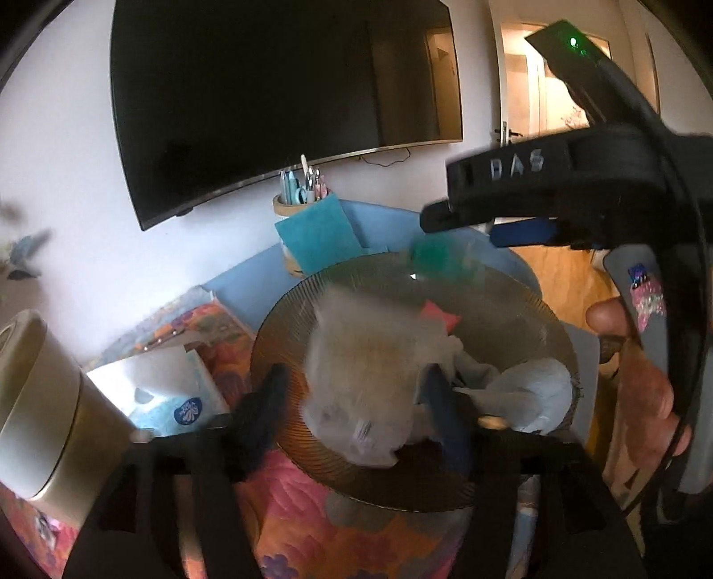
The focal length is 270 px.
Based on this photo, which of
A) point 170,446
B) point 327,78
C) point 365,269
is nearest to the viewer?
point 170,446

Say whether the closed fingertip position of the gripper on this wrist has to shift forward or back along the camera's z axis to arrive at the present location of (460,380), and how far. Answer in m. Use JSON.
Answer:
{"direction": "forward", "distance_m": 0.096}

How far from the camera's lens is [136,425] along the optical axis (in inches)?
5.95

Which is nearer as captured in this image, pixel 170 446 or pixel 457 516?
pixel 170 446

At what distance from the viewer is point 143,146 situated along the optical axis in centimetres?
21.6

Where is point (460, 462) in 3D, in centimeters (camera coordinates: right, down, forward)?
(3.2, 5.0, 6.7)

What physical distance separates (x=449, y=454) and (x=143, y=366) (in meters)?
0.200

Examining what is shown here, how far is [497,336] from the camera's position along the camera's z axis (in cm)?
25.5

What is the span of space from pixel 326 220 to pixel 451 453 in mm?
345

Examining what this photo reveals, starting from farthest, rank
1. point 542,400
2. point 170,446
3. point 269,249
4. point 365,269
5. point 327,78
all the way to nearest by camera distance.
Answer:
point 269,249 > point 327,78 > point 365,269 > point 542,400 > point 170,446

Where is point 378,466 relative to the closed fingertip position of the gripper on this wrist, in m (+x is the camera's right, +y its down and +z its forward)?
(0.016, 0.074, 0.022)

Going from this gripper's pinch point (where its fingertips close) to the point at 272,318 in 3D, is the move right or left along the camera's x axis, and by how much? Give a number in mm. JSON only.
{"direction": "left", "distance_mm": 72}

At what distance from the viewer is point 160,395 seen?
16.3 centimetres

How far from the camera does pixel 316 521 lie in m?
0.152

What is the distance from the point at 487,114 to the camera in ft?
3.615

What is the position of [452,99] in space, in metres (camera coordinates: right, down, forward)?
(0.320, -0.633, 0.668)

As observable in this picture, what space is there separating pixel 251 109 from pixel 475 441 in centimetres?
42.2

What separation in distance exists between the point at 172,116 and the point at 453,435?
1.295 ft

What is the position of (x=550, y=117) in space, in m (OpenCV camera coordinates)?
(2.279, -2.080, 2.017)

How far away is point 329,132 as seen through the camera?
41.4 cm

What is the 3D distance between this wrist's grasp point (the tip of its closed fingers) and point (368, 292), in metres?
0.179

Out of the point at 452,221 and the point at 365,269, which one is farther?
the point at 365,269

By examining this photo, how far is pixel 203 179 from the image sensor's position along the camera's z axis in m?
0.296

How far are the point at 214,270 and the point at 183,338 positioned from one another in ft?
0.688

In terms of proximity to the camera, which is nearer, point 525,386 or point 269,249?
point 525,386

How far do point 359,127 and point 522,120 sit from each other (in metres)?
1.663

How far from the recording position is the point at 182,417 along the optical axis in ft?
0.556
